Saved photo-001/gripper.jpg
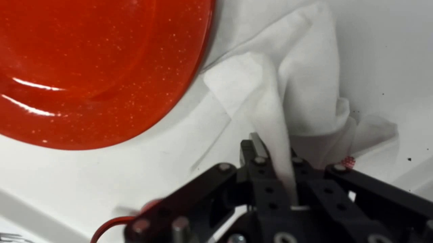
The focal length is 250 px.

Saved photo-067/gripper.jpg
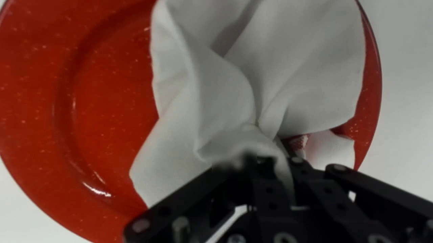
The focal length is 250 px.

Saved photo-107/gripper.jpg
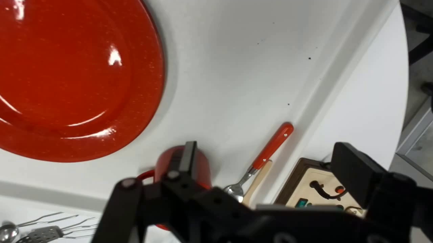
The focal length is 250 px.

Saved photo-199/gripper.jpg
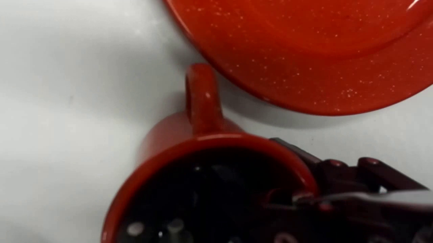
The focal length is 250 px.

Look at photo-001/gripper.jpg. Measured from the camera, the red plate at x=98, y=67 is 0.196 metres away.
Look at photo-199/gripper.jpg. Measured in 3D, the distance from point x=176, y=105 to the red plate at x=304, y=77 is 0.086 metres.
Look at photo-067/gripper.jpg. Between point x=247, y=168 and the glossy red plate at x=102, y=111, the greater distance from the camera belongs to the glossy red plate at x=102, y=111.
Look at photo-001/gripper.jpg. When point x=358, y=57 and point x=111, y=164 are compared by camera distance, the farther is point x=111, y=164.
